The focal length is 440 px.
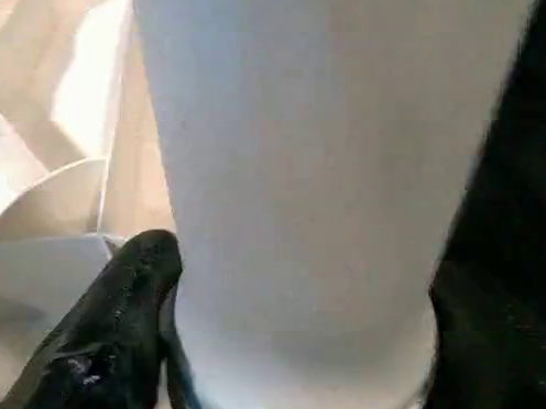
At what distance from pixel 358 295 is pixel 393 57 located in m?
0.031

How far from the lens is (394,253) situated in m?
0.055

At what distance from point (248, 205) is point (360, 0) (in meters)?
0.024

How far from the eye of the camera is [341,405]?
0.072 meters

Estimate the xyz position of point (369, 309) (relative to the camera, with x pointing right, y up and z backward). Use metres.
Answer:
(0.013, -0.015, -0.060)

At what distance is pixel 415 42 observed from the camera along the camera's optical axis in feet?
0.132

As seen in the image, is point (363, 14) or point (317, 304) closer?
point (363, 14)

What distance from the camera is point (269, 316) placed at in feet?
0.198

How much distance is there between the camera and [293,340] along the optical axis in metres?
0.063

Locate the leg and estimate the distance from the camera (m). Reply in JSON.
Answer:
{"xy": [323, 181], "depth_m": 0.047}

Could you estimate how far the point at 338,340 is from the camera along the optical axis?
63 mm

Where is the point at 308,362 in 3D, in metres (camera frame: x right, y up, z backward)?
(0.005, -0.024, -0.066)

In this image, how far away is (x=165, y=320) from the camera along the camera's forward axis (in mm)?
78

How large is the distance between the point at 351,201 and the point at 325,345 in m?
0.026

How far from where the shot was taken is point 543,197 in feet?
0.632
